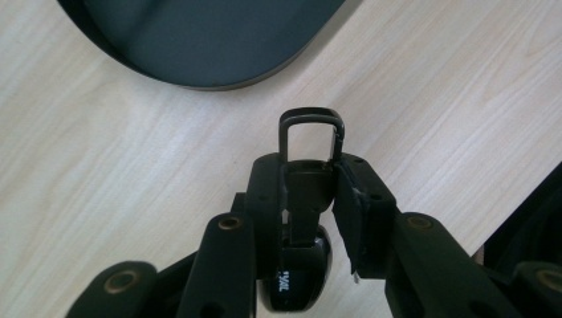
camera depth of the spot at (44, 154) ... 17.1 centimetres
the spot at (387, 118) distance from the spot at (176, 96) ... 13.2 centimetres
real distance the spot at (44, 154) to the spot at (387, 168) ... 21.3 centimetres
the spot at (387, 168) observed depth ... 18.8 centimetres
